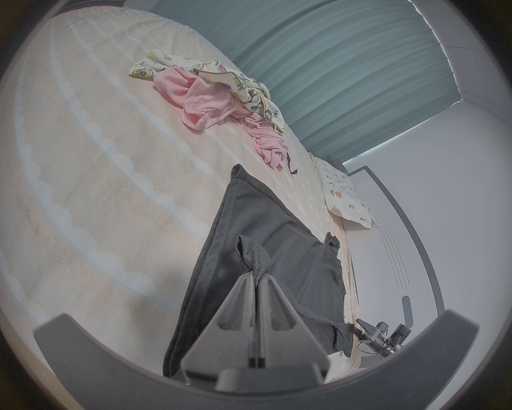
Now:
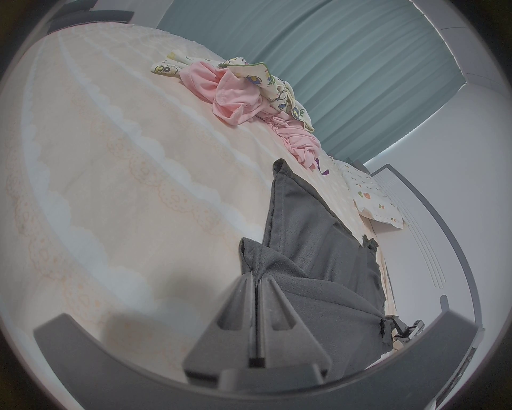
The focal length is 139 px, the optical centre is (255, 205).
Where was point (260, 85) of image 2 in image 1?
[231, 89]
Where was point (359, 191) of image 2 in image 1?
[331, 190]
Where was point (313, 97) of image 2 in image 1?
[300, 93]
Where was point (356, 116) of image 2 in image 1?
[341, 117]
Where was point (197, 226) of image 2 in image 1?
[156, 225]
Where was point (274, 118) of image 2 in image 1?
[247, 119]
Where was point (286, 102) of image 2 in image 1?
[259, 104]
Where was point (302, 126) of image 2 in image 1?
[272, 127]
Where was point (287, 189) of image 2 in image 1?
[240, 192]
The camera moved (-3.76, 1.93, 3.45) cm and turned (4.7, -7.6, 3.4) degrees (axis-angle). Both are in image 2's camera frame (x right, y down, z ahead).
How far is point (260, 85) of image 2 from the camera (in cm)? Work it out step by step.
In image 1: (231, 89)
Lens distortion: too large to triangulate
Depth ≈ 20.1 cm
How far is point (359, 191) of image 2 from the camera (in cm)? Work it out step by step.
In image 1: (331, 190)
Lens distortion: too large to triangulate
Depth ≈ 68.2 cm
